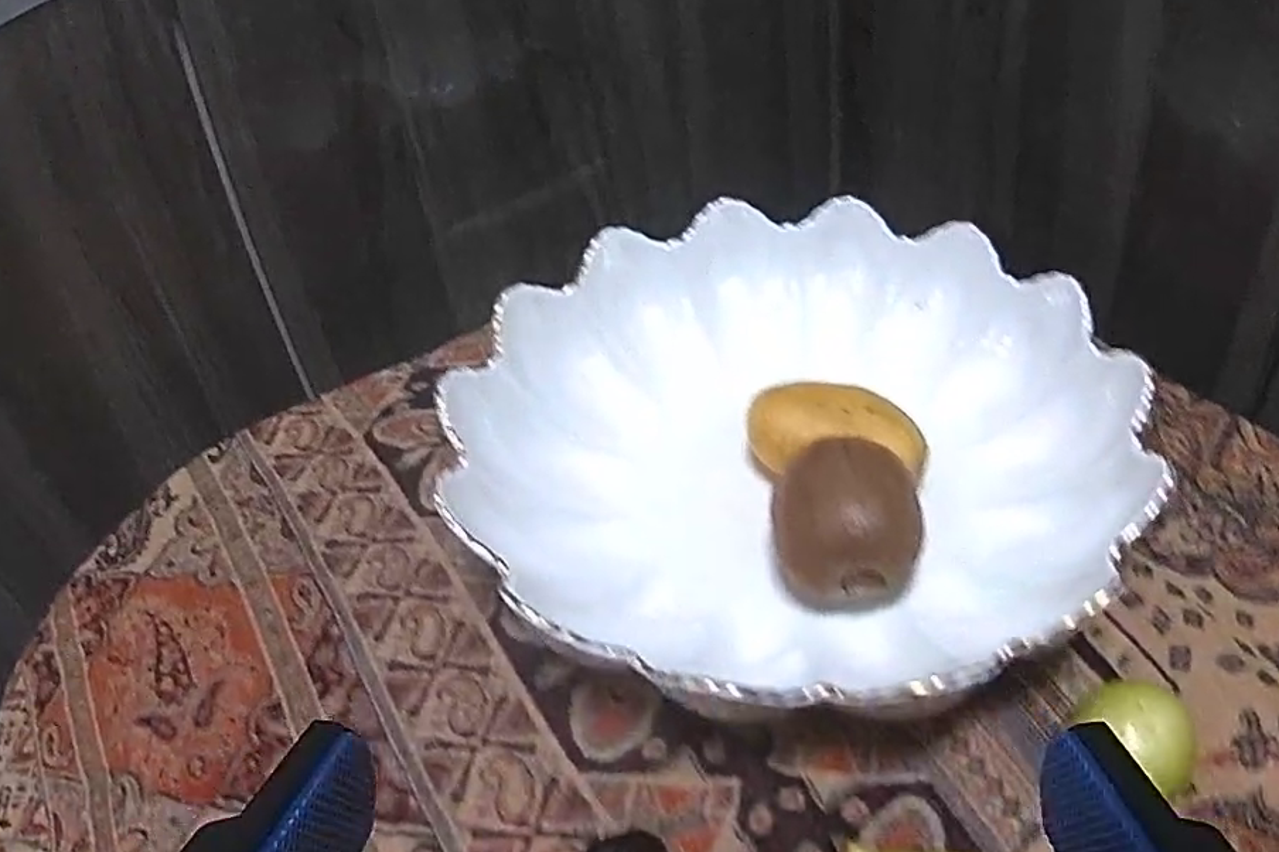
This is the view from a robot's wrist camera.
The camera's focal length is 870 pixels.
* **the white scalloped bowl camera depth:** 37 centimeters
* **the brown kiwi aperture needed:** 5 centimeters
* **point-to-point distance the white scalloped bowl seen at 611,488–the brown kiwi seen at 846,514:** 12 centimeters
